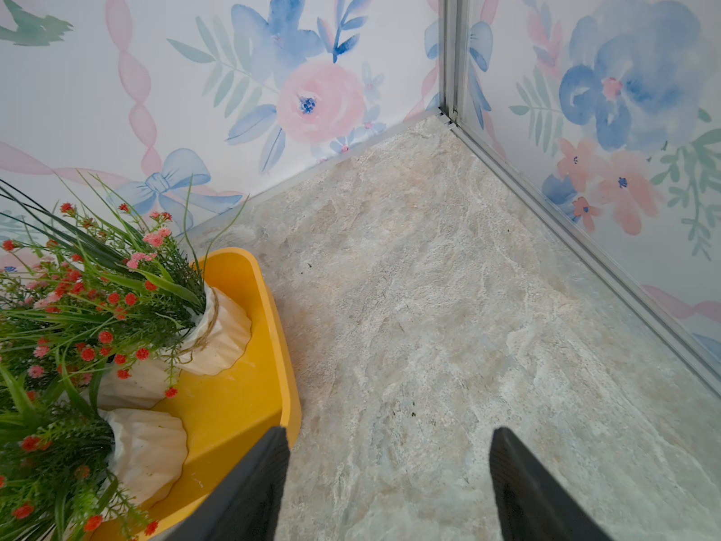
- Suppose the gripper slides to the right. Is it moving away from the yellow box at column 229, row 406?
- yes
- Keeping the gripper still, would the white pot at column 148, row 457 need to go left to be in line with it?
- no
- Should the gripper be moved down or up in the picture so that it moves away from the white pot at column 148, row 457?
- up
